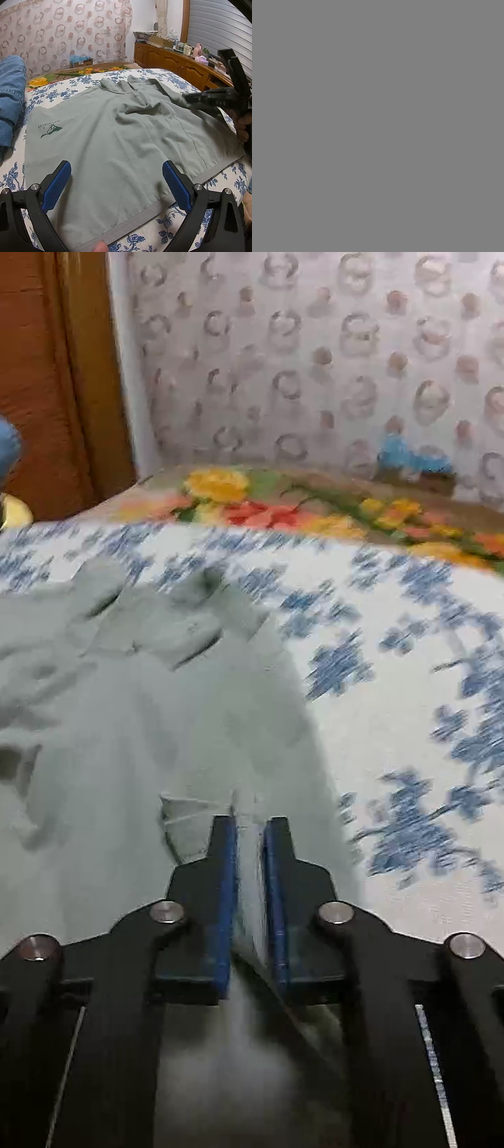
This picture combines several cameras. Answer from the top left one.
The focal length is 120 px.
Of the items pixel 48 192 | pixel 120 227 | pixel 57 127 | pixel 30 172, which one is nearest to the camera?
pixel 48 192

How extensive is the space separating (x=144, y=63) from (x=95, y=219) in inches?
83.10

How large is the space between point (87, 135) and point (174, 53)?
1609 millimetres

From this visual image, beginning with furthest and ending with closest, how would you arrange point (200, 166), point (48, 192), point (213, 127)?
point (213, 127) > point (200, 166) > point (48, 192)

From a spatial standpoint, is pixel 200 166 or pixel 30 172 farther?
pixel 200 166

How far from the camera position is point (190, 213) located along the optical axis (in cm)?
4.5

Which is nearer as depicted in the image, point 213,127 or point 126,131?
point 126,131

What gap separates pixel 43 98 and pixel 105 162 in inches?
9.27

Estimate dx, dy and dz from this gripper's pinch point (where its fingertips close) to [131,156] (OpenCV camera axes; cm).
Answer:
(1.8, -0.2, 1.7)

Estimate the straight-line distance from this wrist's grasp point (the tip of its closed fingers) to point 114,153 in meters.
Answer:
0.019

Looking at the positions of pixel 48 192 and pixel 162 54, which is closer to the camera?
pixel 48 192

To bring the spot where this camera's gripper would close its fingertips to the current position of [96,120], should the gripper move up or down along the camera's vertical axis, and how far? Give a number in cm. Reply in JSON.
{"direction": "up", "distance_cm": 4.8}

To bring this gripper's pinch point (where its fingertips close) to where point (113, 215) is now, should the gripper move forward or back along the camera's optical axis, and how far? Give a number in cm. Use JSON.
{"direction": "back", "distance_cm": 3.6}

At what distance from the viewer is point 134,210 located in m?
0.098

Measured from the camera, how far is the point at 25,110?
204 millimetres

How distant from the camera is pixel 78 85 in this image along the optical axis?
29.0 centimetres

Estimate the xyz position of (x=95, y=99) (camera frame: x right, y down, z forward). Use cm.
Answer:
(-6.2, -5.5, 23.9)

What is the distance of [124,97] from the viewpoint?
24.1 cm

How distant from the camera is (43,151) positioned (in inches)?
5.49

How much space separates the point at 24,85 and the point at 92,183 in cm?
24.3

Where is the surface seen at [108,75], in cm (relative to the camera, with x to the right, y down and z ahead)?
(-5.1, -15.5, 34.2)

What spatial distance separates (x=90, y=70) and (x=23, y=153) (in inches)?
47.43

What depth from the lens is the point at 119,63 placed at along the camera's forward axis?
1397 millimetres

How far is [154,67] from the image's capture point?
165.3 centimetres

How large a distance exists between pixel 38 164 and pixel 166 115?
22.1cm

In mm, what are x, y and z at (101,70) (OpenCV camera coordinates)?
(-239, -576, 1135)

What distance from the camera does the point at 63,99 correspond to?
0.237 meters
